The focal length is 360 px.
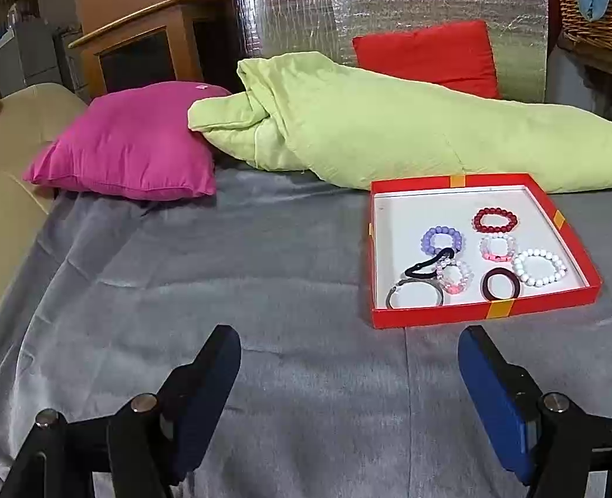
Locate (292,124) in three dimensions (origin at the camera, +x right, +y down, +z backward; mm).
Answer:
(-24, -198, -554)

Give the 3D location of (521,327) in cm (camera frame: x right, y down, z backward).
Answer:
(22.3, 8.5, -32.2)

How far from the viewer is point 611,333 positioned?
0.276 meters

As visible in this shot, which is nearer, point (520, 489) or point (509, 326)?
point (520, 489)

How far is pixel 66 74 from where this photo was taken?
3110mm

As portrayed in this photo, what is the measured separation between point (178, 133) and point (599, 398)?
73.1cm

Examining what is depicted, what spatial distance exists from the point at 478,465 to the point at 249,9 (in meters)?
1.221

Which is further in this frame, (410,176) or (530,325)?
(410,176)

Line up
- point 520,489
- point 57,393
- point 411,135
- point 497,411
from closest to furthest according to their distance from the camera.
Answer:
point 497,411, point 520,489, point 57,393, point 411,135

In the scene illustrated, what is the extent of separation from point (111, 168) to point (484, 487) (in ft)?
2.325

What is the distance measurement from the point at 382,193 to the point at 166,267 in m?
0.361

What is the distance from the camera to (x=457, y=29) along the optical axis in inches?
33.50

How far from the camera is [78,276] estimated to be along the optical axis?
0.528 meters

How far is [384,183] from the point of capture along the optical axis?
1.816 feet

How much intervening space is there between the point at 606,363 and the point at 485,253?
204mm

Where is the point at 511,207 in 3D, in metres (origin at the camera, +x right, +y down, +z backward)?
(0.309, -0.061, -0.478)

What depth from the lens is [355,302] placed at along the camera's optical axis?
1.337 feet

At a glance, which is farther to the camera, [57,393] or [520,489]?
[57,393]

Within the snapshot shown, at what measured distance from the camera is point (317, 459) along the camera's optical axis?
26.9cm

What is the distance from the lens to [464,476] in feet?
0.748

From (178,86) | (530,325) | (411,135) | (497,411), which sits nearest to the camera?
(497,411)

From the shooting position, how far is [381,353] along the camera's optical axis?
0.342m
